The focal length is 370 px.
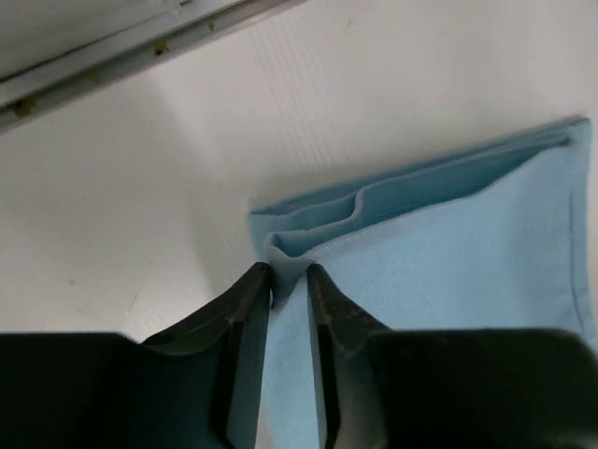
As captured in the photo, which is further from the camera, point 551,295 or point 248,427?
point 551,295

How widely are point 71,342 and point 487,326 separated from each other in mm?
259

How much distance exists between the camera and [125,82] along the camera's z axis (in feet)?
0.549

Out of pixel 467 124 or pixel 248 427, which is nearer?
pixel 248 427

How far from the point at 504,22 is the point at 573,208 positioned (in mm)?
124

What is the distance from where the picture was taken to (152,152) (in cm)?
17.7

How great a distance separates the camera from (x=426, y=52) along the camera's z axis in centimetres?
19.5

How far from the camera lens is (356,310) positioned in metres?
0.093

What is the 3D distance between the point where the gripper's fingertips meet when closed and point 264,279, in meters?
0.021

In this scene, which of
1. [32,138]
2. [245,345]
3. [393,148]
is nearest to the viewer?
[245,345]

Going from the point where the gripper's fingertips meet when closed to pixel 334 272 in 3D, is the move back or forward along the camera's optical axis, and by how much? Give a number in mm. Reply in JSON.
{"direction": "forward", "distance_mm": 36}

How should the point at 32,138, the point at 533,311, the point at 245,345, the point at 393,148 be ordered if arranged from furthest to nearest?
the point at 533,311
the point at 393,148
the point at 32,138
the point at 245,345

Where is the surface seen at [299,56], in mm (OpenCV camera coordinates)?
(-1, -86, 181)

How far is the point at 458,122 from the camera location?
0.688ft

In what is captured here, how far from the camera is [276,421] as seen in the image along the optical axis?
0.208m

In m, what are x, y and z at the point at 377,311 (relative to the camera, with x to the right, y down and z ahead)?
(0.043, 0.046, 0.206)

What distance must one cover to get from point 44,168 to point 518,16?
0.260m

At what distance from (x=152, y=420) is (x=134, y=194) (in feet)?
0.516

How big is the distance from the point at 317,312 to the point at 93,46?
163mm

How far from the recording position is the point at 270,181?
0.194 meters

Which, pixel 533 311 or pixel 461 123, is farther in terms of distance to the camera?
pixel 533 311

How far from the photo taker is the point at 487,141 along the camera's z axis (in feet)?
0.712

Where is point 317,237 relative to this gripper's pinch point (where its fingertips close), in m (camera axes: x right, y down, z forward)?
(0.014, -0.013, 0.030)

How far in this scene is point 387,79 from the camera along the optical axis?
0.194 m

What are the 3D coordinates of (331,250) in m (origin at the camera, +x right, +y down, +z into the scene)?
(0.015, 0.010, 0.181)

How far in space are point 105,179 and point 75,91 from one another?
0.137 ft

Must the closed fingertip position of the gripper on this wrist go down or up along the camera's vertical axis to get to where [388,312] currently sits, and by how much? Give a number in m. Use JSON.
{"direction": "down", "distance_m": 0.031}
